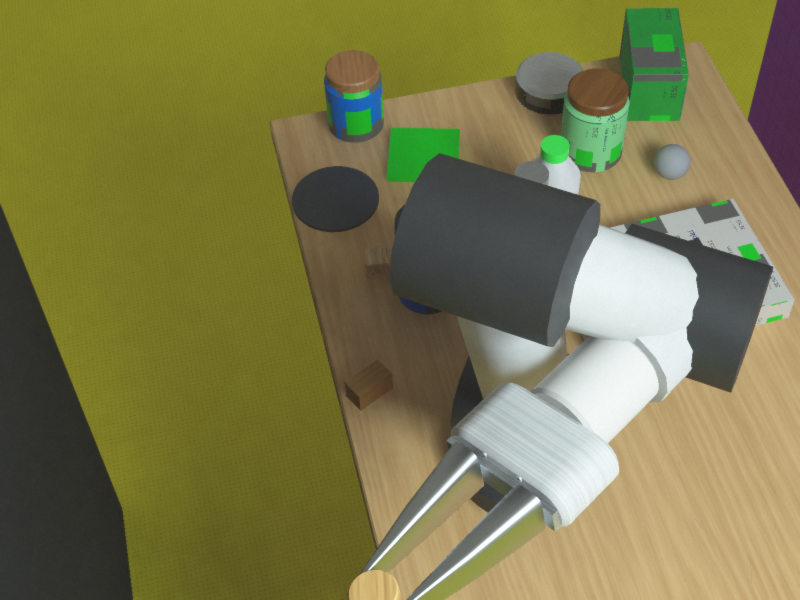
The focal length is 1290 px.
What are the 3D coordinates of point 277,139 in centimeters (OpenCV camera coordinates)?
(-15.0, -19.7, 158.2)

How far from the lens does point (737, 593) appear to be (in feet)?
3.912

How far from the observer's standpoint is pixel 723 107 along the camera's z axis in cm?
159.4

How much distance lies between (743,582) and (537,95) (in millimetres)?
650

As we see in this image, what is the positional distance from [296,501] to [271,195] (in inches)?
28.69

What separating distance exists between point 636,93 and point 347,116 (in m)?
0.348

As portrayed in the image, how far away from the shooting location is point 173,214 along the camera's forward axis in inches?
104.40

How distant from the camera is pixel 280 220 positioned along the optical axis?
2.633m

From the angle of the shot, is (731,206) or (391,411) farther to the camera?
(731,206)

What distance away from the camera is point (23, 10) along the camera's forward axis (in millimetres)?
3077

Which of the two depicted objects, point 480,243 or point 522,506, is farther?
point 522,506

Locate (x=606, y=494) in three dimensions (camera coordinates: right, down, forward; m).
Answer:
(0.202, 0.190, 1.261)

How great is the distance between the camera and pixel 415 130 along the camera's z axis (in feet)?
5.163

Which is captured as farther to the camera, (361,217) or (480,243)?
(361,217)

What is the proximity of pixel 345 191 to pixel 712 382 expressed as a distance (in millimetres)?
638

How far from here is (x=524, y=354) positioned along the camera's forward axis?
38.08 inches

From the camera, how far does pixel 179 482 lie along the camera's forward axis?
225.5 cm
